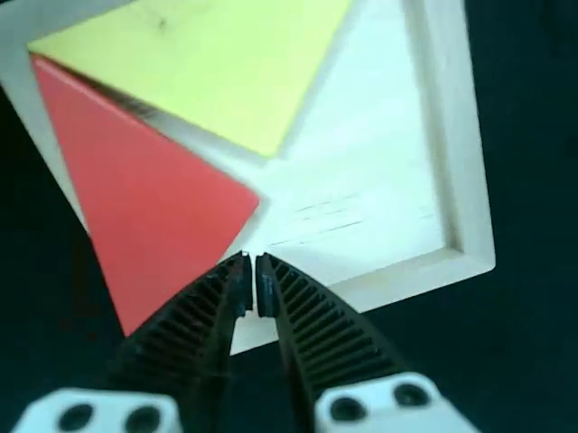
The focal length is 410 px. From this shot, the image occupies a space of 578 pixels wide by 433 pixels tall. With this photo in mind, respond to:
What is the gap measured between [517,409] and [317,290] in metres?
0.143

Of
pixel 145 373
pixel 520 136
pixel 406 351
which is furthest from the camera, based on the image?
pixel 406 351

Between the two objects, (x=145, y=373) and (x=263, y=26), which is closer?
(x=145, y=373)

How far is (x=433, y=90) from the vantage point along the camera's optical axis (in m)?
0.126

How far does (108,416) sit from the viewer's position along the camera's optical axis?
0.232 feet

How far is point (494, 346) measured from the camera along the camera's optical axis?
170 mm

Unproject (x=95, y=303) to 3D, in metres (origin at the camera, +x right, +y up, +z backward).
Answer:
(-0.066, -0.033, -0.143)

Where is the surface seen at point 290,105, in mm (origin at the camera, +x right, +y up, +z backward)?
(2, 31, -122)

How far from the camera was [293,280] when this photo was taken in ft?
0.387

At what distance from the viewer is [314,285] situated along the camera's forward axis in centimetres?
11.1

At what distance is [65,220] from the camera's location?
0.131m

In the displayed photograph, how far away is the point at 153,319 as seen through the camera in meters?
0.097

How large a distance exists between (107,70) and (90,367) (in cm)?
10.9

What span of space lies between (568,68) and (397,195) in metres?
0.065

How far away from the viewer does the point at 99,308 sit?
0.474 ft

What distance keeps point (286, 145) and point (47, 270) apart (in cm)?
8.9

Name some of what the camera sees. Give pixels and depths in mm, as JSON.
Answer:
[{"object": "tray wall", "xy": [406, 270], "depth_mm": 151}, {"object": "red triangle", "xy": [153, 216], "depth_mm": 129}]

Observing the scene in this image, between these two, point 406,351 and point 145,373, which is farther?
point 406,351
